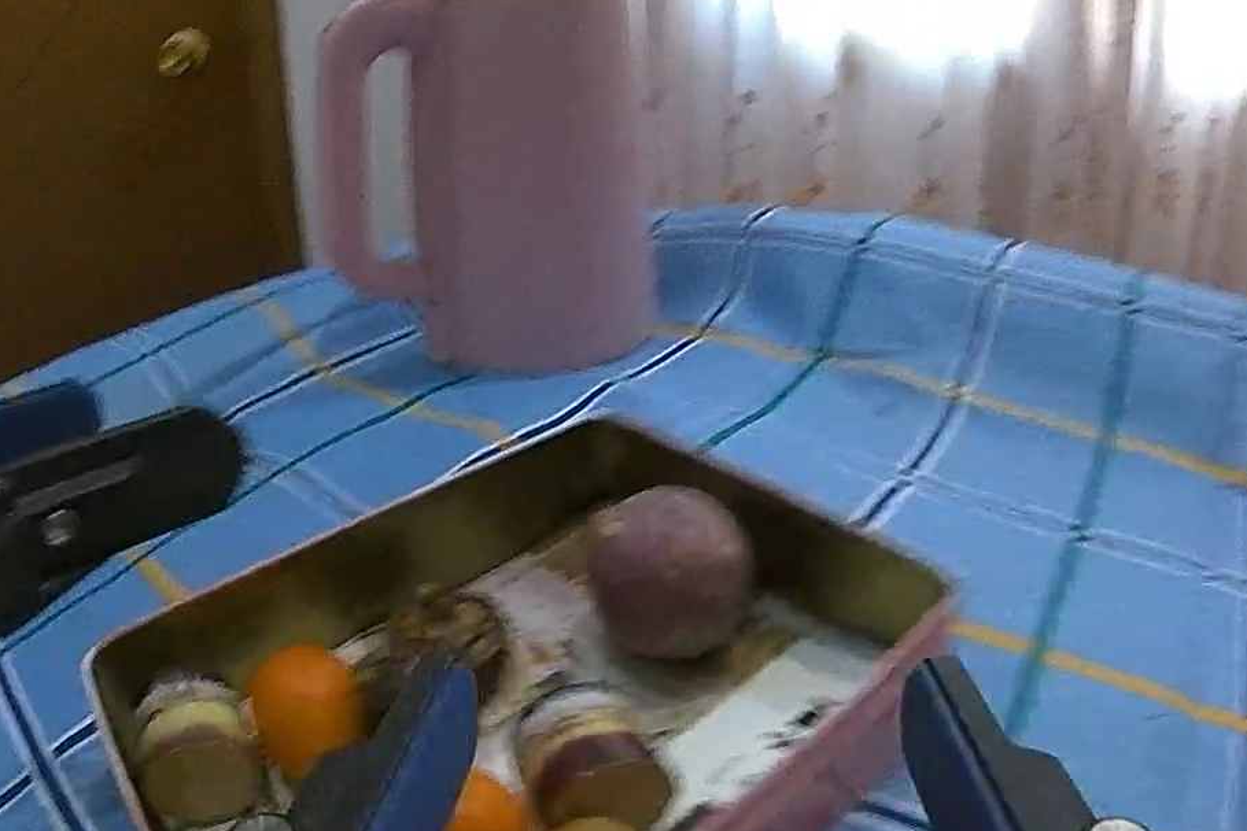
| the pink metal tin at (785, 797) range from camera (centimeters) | 16.7 |
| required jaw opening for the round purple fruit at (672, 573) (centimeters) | 4.8 |
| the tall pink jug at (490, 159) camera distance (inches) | 15.6 |
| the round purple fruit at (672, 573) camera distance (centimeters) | 22.9 |
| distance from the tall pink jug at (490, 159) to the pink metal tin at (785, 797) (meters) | 0.338 |
